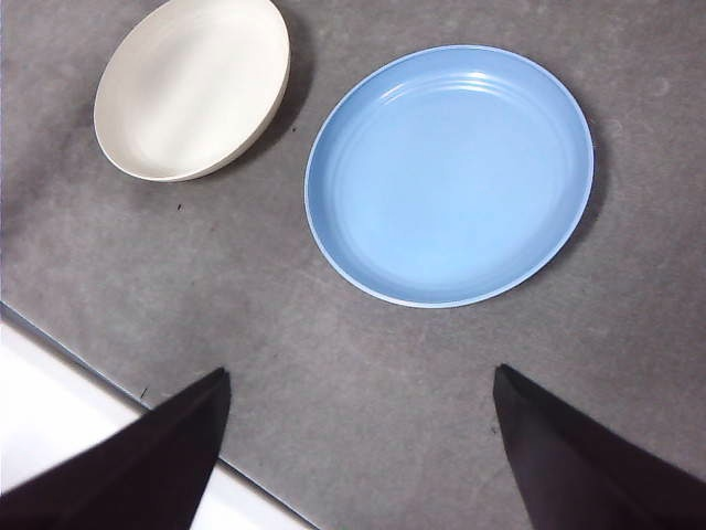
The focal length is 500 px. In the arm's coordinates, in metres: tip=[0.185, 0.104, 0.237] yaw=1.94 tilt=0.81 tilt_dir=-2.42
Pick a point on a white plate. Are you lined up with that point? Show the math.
White plate: pixel (192, 85)
Going straight down, the gripper lands at: (479, 431)
Error right in the image ~ -0.239 m
Error up in the image ~ 0.311 m
Image right, in the arm's axes = (cos(yaw), sin(yaw)) = (cos(1.94), sin(1.94)) = (-0.361, 0.933)
Image up, in the arm's axes = (-sin(yaw), cos(yaw)) = (-0.933, -0.361)
Move = error right * image right + error up * image up = -0.239 * (-0.361, 0.933) + 0.311 * (-0.933, -0.361) = (-0.204, -0.335) m
New position = tip + move = (0.185, 0.104) + (-0.204, -0.335) = (-0.019, -0.231) m
Length of the move = sqrt((-0.204)**2 + (-0.335)**2) = 0.392 m
Lined up (within 0.02 m)? 0.392 >= 0.02, so no
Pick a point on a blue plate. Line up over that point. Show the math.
Blue plate: pixel (449, 170)
Going straight down, the gripper lands at: (479, 431)
Error right in the image ~ -0.005 m
Error up in the image ~ 0.183 m
Image right, in the arm's axes = (cos(yaw), sin(yaw)) = (cos(1.94), sin(1.94)) = (-0.361, 0.933)
Image up, in the arm's axes = (-sin(yaw), cos(yaw)) = (-0.933, -0.361)
Move = error right * image right + error up * image up = -0.005 * (-0.361, 0.933) + 0.183 * (-0.933, -0.361) = (-0.169, -0.071) m
New position = tip + move = (0.185, 0.104) + (-0.169, -0.071) = (0.016, 0.033) m
Length of the move = sqrt((-0.169)**2 + (-0.071)**2) = 0.183 m
Lined up already (within 0.02 m)? 0.183 >= 0.02, so no
